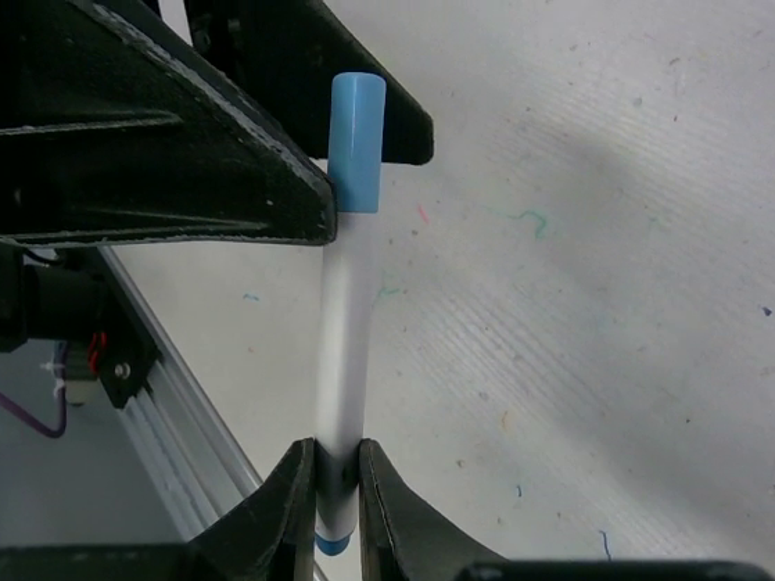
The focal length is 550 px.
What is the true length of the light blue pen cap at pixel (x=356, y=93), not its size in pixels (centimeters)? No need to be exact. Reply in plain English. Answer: Estimated 3 cm.
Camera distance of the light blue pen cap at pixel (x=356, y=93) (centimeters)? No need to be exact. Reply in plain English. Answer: Its depth is about 12 cm.
